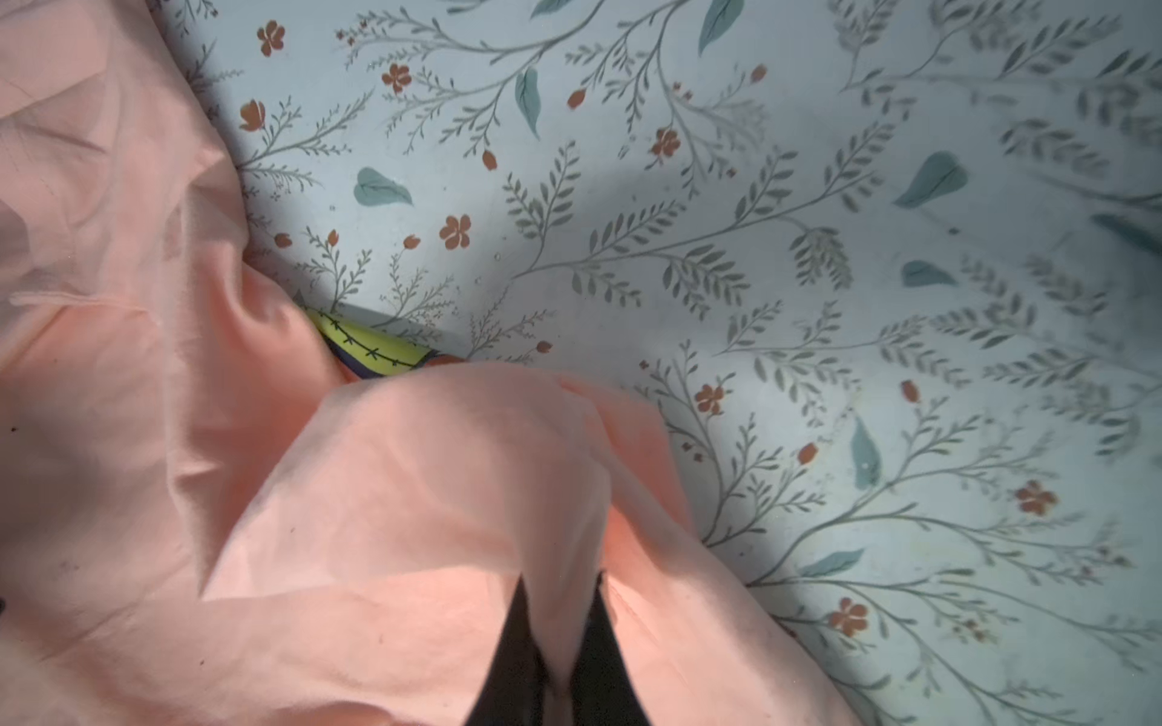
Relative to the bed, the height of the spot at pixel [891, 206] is 0 millimeters.
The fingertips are 98 millimeters off the bed.
